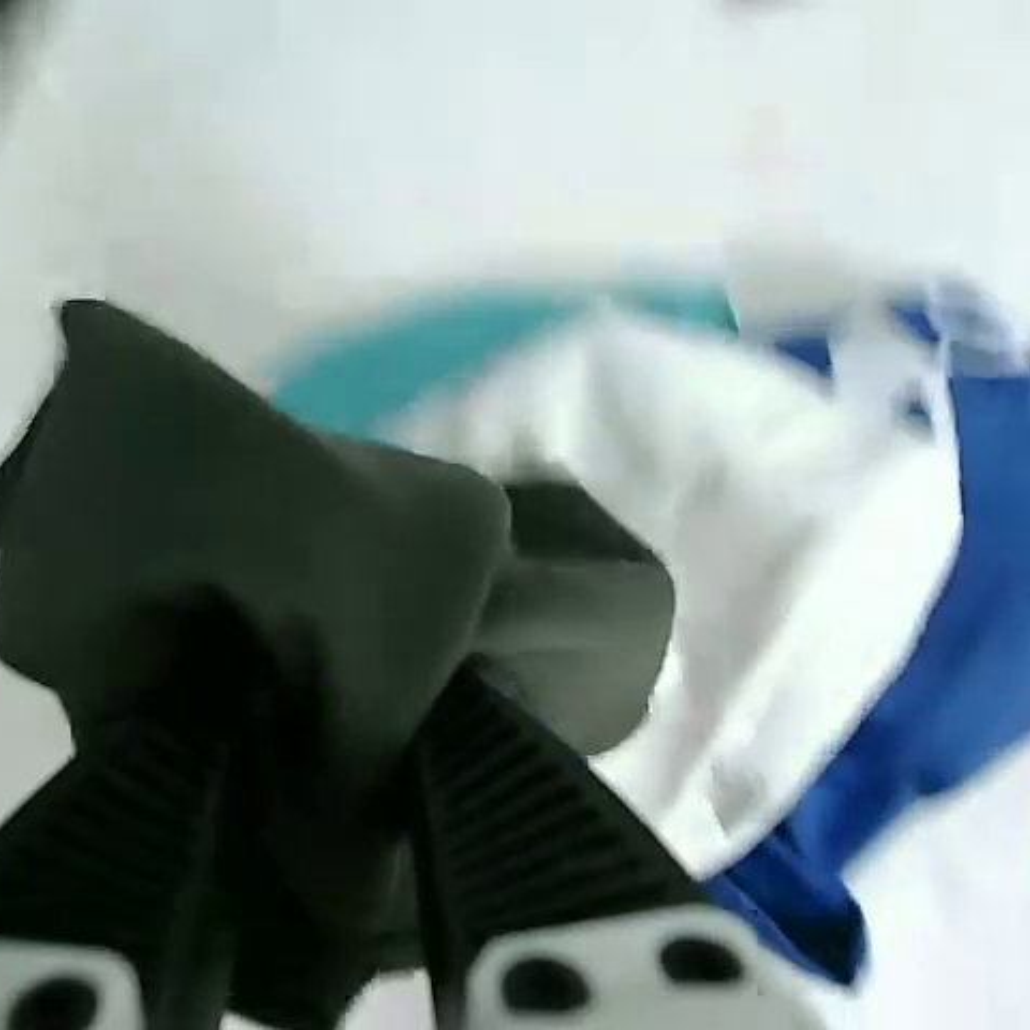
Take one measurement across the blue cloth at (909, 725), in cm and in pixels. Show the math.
Actual size ≈ 15.6 cm
Edge pixels: (828, 976), (1025, 370)
Size in the image = √((1025 − 828)² + (976 − 370)²) = 637 px
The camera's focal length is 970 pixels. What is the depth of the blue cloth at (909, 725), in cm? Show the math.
Distance = focal length × actual size ÷ size in the image = 970 × 15.6 ÷ 637 = 23.8 cm
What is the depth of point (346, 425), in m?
0.313
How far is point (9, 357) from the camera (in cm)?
36.1
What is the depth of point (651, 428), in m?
0.226
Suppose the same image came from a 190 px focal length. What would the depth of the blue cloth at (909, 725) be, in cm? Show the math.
Distance = focal length × actual size ÷ size in the image = 190 × 15.6 ÷ 637 = 4.7 cm
